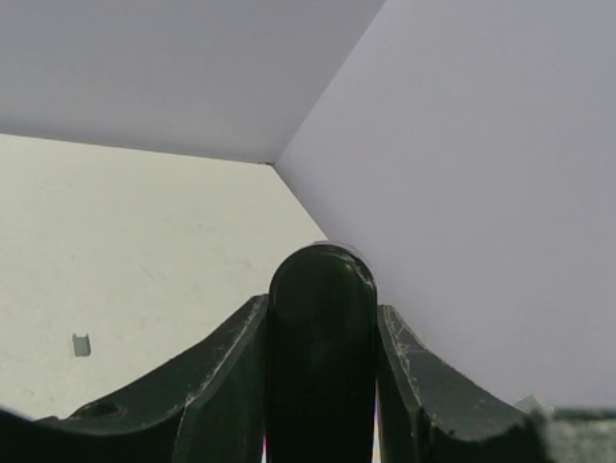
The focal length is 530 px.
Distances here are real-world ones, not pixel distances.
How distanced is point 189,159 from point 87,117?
0.619 feet

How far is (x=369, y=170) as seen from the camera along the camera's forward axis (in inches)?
38.12

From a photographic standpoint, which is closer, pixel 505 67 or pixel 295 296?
pixel 295 296

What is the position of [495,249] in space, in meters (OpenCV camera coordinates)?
(0.300, 0.029, 0.824)

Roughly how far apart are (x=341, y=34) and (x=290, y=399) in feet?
2.92

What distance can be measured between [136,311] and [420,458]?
0.58 metres

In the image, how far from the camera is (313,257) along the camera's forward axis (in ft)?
0.43

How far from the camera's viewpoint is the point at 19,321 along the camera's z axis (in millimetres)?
512

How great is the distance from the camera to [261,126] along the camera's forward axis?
1.00 meters

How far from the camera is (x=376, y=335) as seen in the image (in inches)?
5.08

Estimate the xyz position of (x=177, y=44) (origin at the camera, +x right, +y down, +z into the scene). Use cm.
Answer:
(-18.3, -26.1, 75.7)

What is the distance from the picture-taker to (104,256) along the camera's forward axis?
638 millimetres

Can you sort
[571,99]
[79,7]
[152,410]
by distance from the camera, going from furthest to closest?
1. [571,99]
2. [79,7]
3. [152,410]

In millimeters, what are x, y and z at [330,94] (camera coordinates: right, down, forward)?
(45, -263, 1021)

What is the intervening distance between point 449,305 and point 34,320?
2.023 ft

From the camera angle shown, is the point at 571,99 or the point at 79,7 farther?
the point at 571,99

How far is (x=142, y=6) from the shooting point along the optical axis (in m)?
0.69

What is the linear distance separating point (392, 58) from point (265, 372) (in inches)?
34.99

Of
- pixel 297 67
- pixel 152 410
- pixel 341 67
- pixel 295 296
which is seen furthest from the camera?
pixel 341 67

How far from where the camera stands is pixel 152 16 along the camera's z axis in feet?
2.31

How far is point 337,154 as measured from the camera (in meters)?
1.01

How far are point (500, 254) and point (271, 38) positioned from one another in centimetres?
49.9

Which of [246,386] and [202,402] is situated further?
[246,386]
